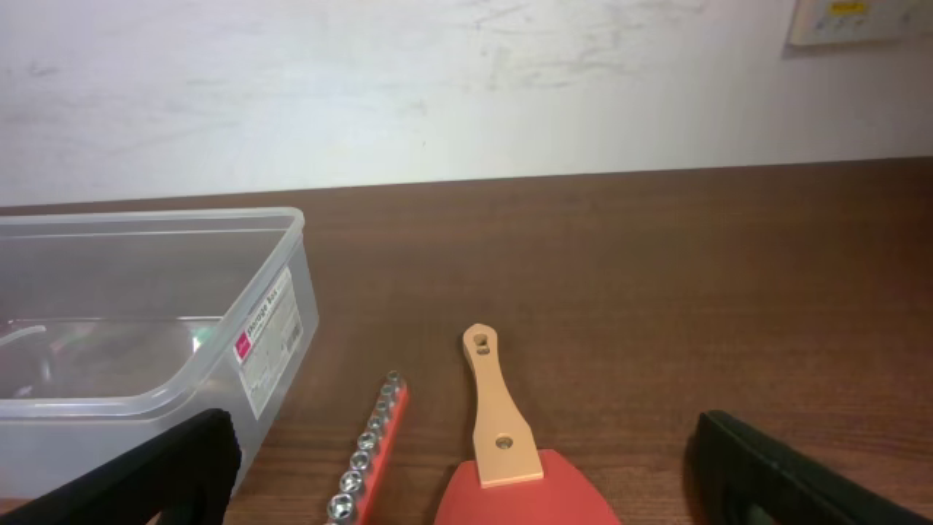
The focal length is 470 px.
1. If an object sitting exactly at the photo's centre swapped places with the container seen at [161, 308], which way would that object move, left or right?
left
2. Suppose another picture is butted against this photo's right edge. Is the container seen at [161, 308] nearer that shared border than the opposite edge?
no
